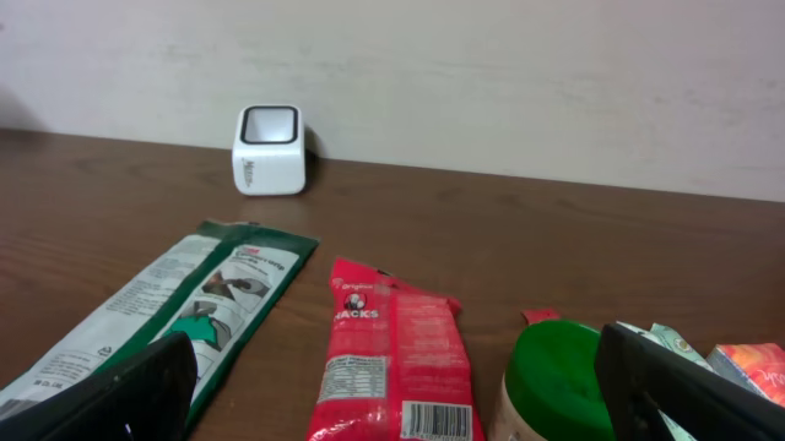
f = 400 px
In the wrist camera image, pointing straight at the packet at x=396, y=381 requires the gripper to move down.
From the viewpoint of this photo, the packet at x=396, y=381 is 244 millimeters away.
The lateral shift required before the jaws line up with the packet at x=396, y=381 is 4 millimeters to the right.
